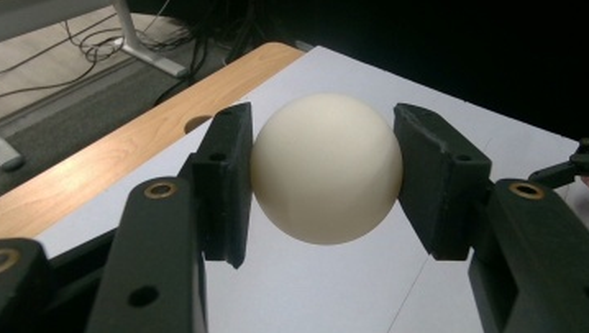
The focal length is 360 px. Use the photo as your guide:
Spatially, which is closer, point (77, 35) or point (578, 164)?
point (578, 164)

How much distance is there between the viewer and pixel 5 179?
4.238 ft

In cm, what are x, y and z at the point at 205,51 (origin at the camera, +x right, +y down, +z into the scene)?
(-48.5, -63.1, 195.4)

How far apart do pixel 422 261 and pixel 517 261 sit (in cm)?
27.9

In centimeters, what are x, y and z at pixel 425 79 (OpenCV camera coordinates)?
(45.5, -30.1, 122.0)

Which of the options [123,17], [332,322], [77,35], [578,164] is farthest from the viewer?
[77,35]

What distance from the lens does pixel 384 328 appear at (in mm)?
279

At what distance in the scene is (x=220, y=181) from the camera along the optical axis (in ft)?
0.266

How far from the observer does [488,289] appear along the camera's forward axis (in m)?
0.074

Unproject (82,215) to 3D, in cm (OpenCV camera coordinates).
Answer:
(-20.7, 4.8, 35.0)

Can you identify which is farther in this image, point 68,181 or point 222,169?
point 68,181

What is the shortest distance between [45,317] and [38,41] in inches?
99.20

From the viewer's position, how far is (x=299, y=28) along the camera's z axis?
1.563 m

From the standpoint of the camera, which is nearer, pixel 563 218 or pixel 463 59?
pixel 563 218

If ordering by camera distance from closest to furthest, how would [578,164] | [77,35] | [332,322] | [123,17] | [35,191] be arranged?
1. [332,322]
2. [578,164]
3. [35,191]
4. [123,17]
5. [77,35]

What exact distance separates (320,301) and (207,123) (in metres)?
0.266

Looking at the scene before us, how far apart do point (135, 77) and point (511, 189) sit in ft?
6.424

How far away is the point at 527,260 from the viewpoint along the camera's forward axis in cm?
6.0

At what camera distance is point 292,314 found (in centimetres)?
28.5

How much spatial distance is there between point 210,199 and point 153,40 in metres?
2.240

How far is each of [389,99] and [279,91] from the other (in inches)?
6.16

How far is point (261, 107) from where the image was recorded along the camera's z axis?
18.86 inches

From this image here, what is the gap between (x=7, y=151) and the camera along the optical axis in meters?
1.336
